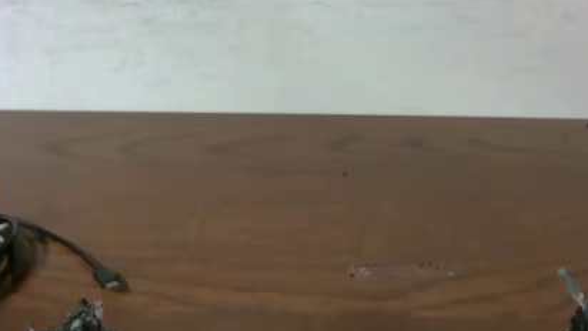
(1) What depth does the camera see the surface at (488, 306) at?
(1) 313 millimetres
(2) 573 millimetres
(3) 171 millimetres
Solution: 1
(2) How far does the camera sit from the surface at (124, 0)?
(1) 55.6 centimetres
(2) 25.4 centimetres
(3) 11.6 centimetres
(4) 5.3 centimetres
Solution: 1
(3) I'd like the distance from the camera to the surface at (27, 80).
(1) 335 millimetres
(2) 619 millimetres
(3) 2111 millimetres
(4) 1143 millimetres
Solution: 2
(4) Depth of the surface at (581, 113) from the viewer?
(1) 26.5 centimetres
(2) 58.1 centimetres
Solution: 2
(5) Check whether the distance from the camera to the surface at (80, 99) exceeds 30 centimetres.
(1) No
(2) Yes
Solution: 2
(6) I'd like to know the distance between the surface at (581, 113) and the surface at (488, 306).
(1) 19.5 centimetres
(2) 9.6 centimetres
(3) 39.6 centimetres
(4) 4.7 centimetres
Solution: 3
